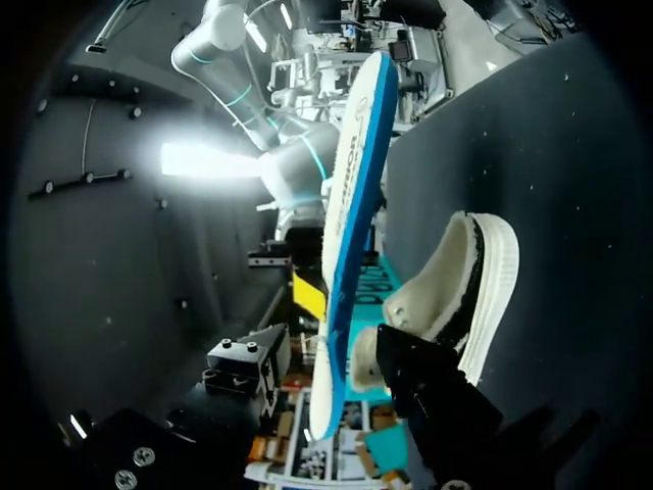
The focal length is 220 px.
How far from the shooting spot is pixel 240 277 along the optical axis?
169.21 inches

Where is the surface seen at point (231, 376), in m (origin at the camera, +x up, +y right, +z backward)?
(-0.049, -0.040, -0.068)

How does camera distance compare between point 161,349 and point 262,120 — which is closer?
point 262,120

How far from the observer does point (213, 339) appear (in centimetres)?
326.8

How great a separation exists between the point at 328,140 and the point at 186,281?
10.624 feet

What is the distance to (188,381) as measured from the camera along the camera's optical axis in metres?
2.338

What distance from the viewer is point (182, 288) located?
2555 millimetres

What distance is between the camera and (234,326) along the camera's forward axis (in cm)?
369.9

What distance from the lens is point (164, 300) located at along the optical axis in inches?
86.01

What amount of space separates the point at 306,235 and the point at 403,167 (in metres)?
0.390

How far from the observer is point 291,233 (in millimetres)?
227

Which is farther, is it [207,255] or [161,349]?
[207,255]

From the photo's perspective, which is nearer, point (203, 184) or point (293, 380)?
point (293, 380)

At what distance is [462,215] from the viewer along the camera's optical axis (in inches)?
6.34

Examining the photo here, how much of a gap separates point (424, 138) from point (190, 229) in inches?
128.88

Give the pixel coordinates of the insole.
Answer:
(347, 204)

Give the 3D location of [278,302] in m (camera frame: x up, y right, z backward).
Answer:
(-1.191, -1.249, -4.787)

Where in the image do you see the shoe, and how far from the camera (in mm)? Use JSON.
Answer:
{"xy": [474, 277], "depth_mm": 144}

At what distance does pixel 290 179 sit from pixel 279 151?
0.179ft
